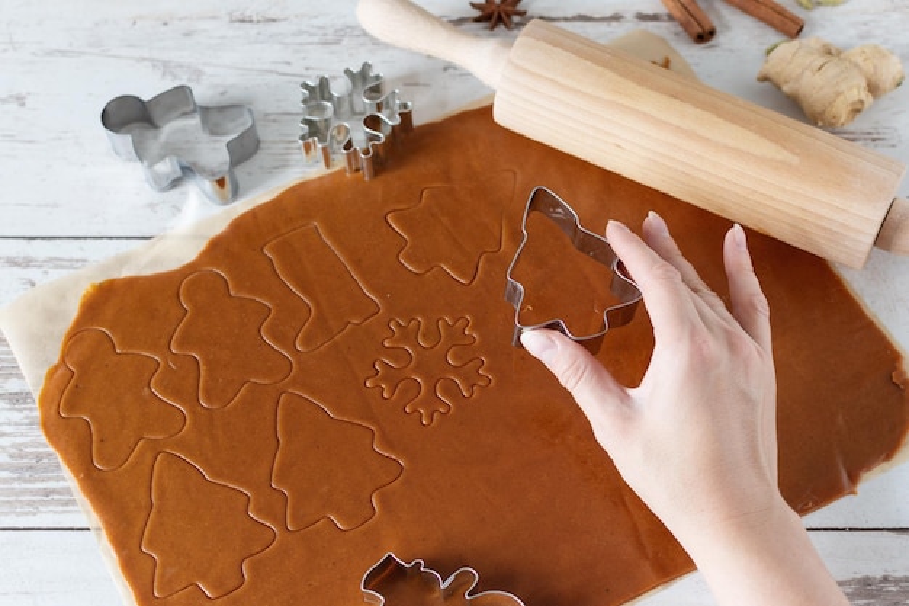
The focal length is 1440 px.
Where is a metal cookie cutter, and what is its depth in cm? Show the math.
Location: (590, 250)
Edges: (533, 191), (604, 333)
Size in pixels = sqrt((604 - 533)^2 + (333 - 191)^2) = 159 px
Real size: about 7.7 cm
Distance = focal length * real size / size in pixels = 1440 * 7.7 / 159 = 69.7 cm
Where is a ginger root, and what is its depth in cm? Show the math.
Location: (831, 77)
Edges: (758, 73), (901, 83)
Size in pixels = sqrt((901 - 758)^2 + (83 - 73)^2) = 143 px
Real size: about 7.4 cm
Distance = focal length * real size / size in pixels = 1440 * 7.4 / 143 = 74.5 cm
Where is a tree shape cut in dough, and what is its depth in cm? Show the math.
Location: (199, 531)
Edges: (161, 454), (230, 592)
Size in pixels = sqrt((230 - 161)^2 + (592 - 454)^2) = 154 px
Real size: about 6.8 cm
Distance = focal length * real size / size in pixels = 1440 * 6.8 / 154 = 63.6 cm
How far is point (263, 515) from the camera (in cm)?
64.3
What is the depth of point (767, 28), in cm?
80.0
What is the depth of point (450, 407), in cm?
66.7
